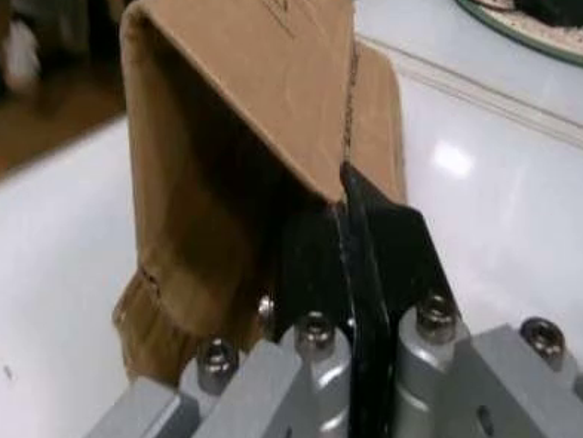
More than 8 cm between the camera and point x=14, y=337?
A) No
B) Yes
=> B)
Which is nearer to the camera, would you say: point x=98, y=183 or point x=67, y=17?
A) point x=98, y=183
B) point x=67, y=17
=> A)
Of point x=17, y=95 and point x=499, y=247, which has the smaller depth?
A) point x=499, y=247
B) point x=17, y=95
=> A)
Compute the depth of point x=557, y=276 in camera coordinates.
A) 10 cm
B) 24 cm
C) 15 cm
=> B)
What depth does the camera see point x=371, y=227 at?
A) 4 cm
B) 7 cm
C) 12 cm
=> C)
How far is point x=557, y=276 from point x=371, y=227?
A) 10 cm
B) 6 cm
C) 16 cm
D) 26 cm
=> C)
